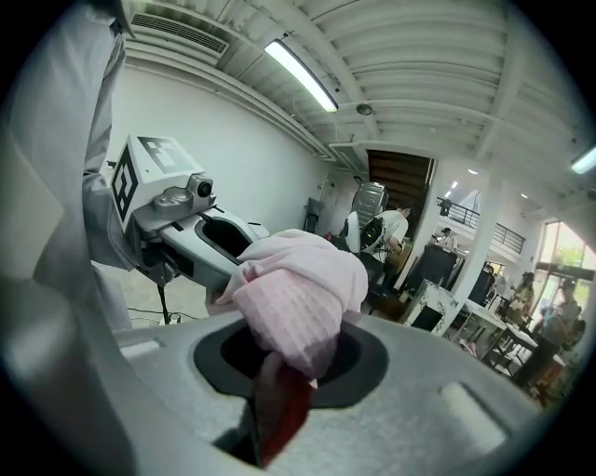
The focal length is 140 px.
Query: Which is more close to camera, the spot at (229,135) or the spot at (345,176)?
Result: The spot at (229,135)
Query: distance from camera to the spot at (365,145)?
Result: 2.22 m
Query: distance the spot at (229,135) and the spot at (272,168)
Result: 1.05 m
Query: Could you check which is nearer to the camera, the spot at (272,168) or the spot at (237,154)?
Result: The spot at (237,154)
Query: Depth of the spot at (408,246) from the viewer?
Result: 1.77 m
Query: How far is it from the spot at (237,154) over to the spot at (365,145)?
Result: 2.34 m
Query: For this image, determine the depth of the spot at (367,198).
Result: 2.42 m
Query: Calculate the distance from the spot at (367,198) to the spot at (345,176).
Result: 2.58 m
